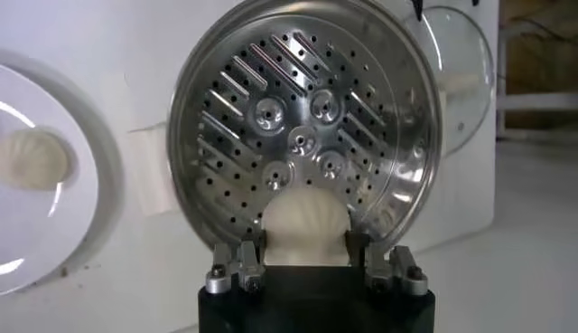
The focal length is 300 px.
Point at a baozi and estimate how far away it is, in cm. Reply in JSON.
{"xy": [32, 153], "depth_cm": 39.5}
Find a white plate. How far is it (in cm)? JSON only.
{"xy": [45, 217], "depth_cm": 41.3}
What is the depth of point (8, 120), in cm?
38.1
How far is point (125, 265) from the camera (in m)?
0.463
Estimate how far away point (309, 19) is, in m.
0.332
